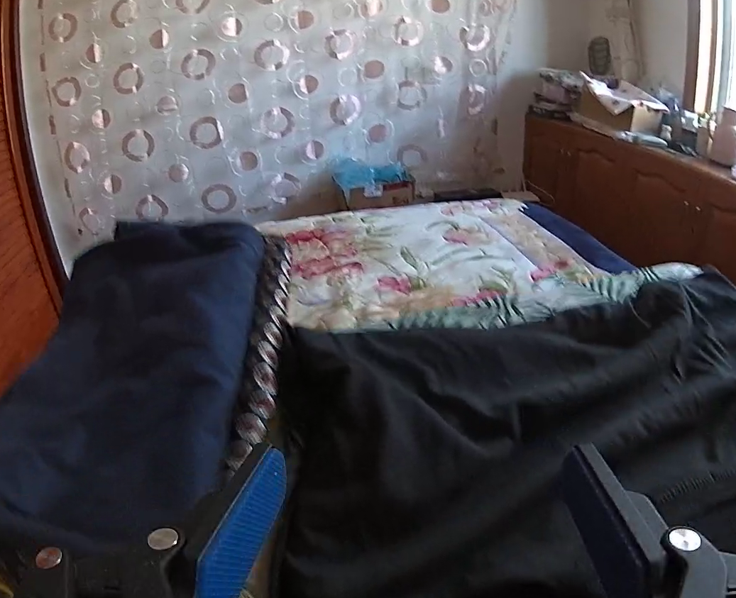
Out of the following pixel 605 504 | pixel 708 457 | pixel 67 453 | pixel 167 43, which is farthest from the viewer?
pixel 167 43

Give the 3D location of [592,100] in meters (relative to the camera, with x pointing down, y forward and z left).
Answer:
(-0.887, 1.578, -0.929)

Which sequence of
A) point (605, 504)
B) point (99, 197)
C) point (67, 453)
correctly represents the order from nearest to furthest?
point (605, 504) < point (67, 453) < point (99, 197)

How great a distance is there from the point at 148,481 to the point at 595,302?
0.396 m

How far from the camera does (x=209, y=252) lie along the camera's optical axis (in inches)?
11.65

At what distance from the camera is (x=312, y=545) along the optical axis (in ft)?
0.604

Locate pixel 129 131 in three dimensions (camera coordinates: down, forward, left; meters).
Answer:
(-0.736, 1.600, 1.043)

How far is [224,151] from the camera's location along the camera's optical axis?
69.62 inches

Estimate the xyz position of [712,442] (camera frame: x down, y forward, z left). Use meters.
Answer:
(0.096, 0.224, -0.239)

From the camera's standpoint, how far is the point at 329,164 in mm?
1924

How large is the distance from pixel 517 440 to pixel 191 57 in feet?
6.236

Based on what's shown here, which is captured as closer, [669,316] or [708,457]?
[708,457]

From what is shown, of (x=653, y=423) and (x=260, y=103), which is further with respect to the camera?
(x=260, y=103)

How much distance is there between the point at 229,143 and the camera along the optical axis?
176.0 centimetres

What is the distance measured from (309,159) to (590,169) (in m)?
1.232

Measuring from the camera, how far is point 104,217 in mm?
1729

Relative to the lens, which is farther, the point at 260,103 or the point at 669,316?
the point at 260,103

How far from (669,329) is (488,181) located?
1.953 meters

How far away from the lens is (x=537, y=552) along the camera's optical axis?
0.183m

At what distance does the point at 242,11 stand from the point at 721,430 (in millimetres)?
1982

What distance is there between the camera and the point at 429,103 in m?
1.879

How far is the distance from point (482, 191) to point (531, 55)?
0.775 m

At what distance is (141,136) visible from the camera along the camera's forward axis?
64.12 inches
